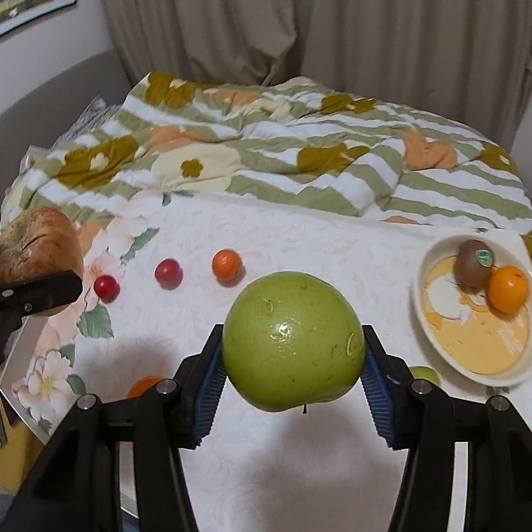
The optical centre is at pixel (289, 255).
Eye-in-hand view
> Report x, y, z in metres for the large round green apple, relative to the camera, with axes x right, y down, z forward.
(0.000, 0.024, 0.087)
